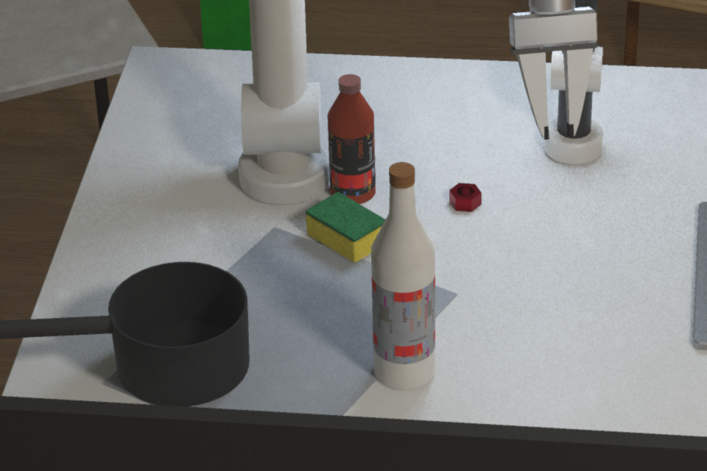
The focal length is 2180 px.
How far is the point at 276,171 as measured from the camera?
2.97 m

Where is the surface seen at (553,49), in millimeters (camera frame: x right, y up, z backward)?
(228, 213, -2487)

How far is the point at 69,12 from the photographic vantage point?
4.29 meters

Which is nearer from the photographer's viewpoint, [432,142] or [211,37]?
[432,142]

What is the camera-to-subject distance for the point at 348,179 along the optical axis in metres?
2.95

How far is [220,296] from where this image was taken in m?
2.73

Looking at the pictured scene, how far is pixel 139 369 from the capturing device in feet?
8.60

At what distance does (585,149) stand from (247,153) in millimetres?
470

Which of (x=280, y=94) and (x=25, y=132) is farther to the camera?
(x=25, y=132)

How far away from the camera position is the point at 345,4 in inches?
204.23

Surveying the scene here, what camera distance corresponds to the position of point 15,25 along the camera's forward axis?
13.957 ft

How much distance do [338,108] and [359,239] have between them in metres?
0.18

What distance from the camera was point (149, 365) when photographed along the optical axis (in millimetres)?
2608

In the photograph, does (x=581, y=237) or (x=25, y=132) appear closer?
(x=581, y=237)

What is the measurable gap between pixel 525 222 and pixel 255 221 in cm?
36.5

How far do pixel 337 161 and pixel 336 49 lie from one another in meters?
2.11

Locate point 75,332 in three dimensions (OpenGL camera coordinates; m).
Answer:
(-0.334, -0.116, -2.618)
